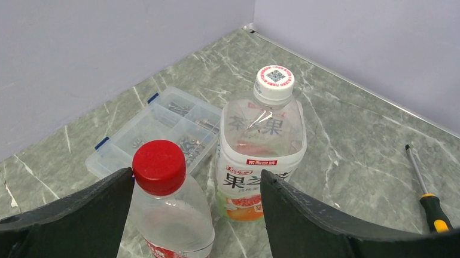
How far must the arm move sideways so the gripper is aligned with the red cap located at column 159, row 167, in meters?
0.021 meters left or so.
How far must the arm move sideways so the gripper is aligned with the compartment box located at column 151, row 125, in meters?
0.086 meters left or so.
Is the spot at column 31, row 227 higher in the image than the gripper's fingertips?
No.
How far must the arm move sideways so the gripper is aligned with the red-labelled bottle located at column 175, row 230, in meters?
0.017 meters left or so.
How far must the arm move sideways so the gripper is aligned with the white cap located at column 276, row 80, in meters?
0.058 meters right or so.
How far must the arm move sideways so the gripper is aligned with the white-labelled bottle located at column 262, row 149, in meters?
0.053 meters right or so.
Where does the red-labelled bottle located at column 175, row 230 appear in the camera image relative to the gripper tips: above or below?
The red-labelled bottle located at column 175, row 230 appears below the gripper tips in the camera image.
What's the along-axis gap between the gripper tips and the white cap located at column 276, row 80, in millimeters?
Roughly 82 millimeters.
